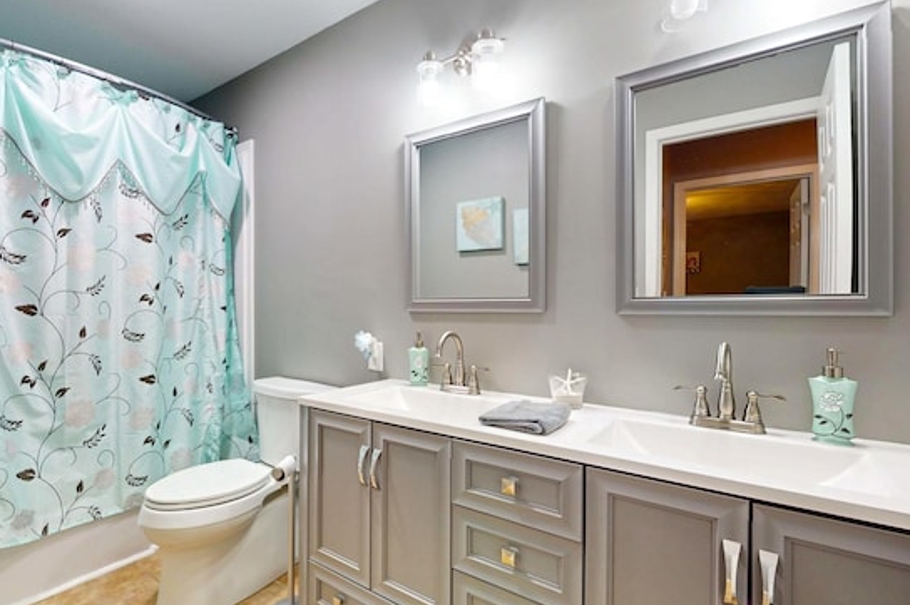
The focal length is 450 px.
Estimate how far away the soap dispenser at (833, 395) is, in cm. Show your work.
Endpoints: (832, 346), (832, 443)
Real size ≈ 21.9 cm
Size in the image = 443 - 346 = 97 px
Distance = focal length * real size / size in the image = 450 * 21.9 / 97 = 101.6 cm
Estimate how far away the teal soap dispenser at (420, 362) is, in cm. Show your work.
Endpoints: (417, 331), (420, 386)
Real size ≈ 21.4 cm
Size in the image = sqrt((420 - 417)^2 + (386 - 331)^2) = 55 px
Distance = focal length * real size / size in the image = 450 * 21.4 / 55 = 175.1 cm
